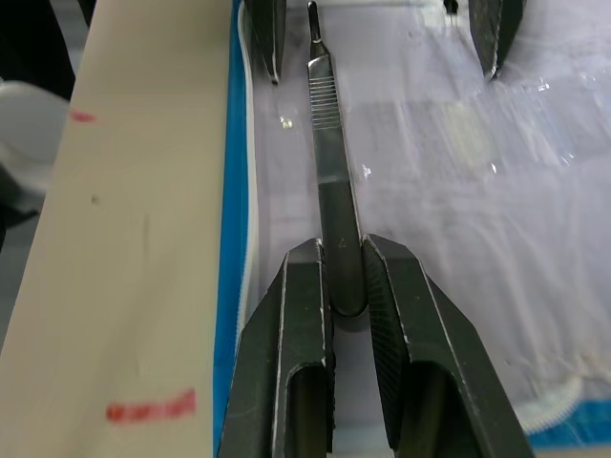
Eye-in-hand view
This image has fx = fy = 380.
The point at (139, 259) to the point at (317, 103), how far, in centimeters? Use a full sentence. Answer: The distance of the point at (139, 259) from the point at (317, 103) is about 7.1 cm.
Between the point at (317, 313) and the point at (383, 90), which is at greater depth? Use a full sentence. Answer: Seen from the camera, of the point at (317, 313) and the point at (383, 90) the further one is the point at (383, 90).
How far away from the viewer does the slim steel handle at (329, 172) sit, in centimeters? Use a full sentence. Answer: The range from the camera to the slim steel handle at (329, 172) is 10.8 cm.
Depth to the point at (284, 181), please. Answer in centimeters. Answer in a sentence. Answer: The distance from the camera to the point at (284, 181) comes out to 10.9 cm.
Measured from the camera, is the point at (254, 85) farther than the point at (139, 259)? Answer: yep
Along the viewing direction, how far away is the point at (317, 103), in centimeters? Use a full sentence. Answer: The range from the camera to the point at (317, 103) is 11.8 cm.
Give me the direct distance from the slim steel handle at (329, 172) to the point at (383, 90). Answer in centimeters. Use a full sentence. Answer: Taking depth into account, the slim steel handle at (329, 172) and the point at (383, 90) are 3.9 cm apart.
